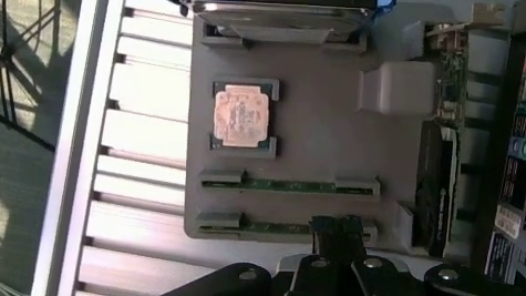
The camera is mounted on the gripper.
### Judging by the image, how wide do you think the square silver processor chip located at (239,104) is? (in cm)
The physical width of the square silver processor chip located at (239,104) comes out to 4.3 centimeters.

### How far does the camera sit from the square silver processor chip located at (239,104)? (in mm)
In this image, the depth of the square silver processor chip located at (239,104) is roughly 350 millimeters.

